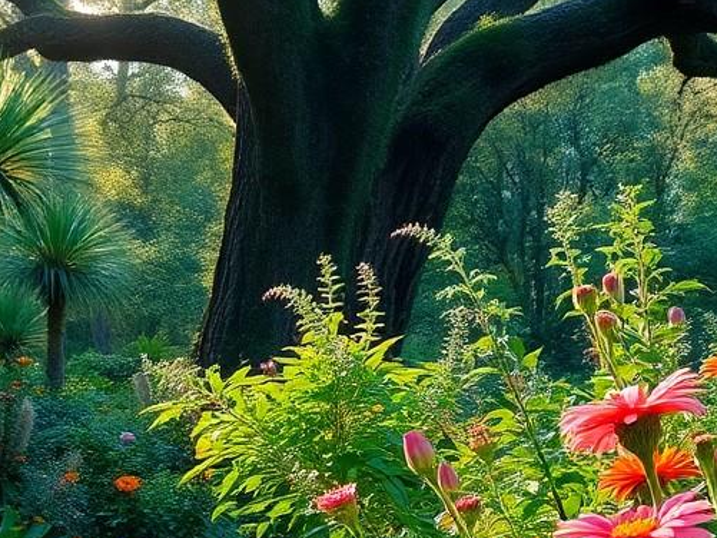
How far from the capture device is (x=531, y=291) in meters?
19.0

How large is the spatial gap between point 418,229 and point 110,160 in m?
17.0

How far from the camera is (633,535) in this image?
866 millimetres

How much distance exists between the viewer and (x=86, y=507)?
5196 mm

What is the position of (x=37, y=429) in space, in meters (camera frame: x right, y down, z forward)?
(-1.75, 0.89, 6.50)

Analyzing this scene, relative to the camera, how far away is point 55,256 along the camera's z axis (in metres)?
10.6

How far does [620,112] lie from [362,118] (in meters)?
13.4

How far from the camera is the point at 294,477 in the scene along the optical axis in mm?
1847

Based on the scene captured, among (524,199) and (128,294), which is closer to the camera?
(128,294)

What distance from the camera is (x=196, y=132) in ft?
69.0

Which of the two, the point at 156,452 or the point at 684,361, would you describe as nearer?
the point at 684,361

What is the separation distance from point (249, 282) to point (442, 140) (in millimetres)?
1423

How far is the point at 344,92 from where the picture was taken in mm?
6181

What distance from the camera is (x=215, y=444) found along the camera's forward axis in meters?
2.07

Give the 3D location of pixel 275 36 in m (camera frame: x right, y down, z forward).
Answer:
(-0.40, -1.14, 5.90)

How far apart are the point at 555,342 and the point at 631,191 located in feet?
55.9

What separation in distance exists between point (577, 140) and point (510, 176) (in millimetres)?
1201

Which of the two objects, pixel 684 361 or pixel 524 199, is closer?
pixel 684 361

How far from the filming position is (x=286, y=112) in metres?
5.93

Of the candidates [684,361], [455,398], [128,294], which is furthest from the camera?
[128,294]

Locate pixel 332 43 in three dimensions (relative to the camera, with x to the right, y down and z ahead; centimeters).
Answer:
(-12, -116, 622)

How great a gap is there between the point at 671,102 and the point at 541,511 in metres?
18.7

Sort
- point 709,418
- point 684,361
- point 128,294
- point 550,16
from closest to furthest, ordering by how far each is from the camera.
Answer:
point 709,418
point 684,361
point 550,16
point 128,294
